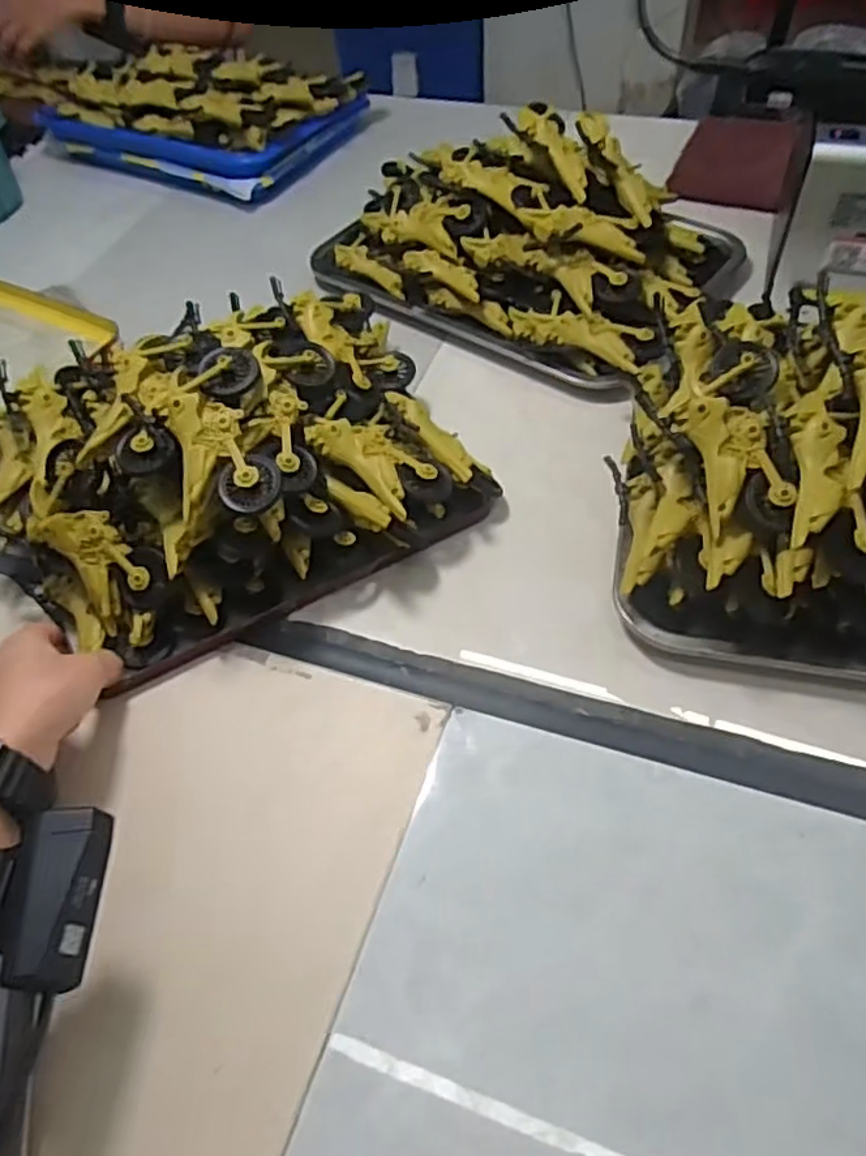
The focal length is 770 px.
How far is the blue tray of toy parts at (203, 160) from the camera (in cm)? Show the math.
Endpoints: (74, 68), (360, 124)
Real size: about 33.9 cm
Size in the image = sqrt((360 - 74)^2 + (124 - 68)^2) = 291 px
Distance = focal length * real size / size in the image = 770 * 33.9 / 291 = 89.7 cm
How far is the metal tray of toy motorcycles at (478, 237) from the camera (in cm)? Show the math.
Endpoints: (392, 160), (715, 298)
Real size: about 31.1 cm
Size in the image = sqrt((715 - 392)^2 + (298 - 160)^2) = 351 px
Distance = focal length * real size / size in the image = 770 * 31.1 / 351 = 68.2 cm
